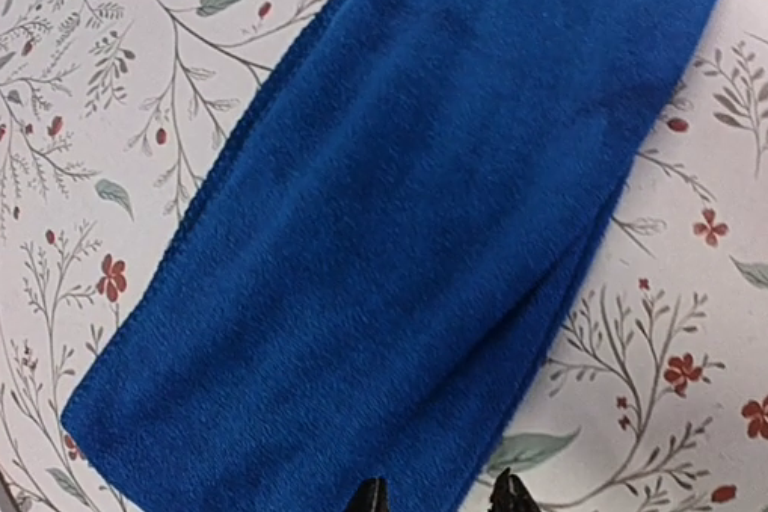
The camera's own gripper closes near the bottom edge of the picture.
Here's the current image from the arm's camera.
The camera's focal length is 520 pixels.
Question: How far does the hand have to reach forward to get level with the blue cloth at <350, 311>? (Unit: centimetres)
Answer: The blue cloth at <350, 311>: 8 cm.

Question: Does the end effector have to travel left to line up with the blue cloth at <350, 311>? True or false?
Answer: true

